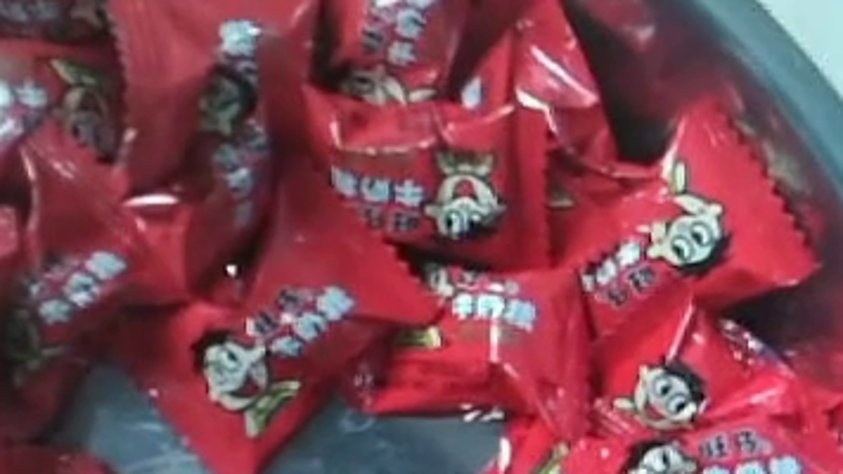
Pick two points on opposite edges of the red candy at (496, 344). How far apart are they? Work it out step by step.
Real size ≈ 2.8 cm
Opposite edges: (405, 333), (583, 355)
Size in pixels = √((583 − 405)² + (355 − 333)²) = 179 px
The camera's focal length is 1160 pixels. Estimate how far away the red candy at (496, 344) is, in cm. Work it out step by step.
Distance from the camera = focal length × real size / size in pixels = 1160 × 2.8 / 179 = 18.1 cm
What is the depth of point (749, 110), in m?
0.171
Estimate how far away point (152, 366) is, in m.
0.178
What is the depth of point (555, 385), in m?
0.175
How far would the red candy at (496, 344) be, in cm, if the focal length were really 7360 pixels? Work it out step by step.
Distance from the camera = focal length × real size / size in pixels = 7360 × 2.8 / 179 = 115.1 cm
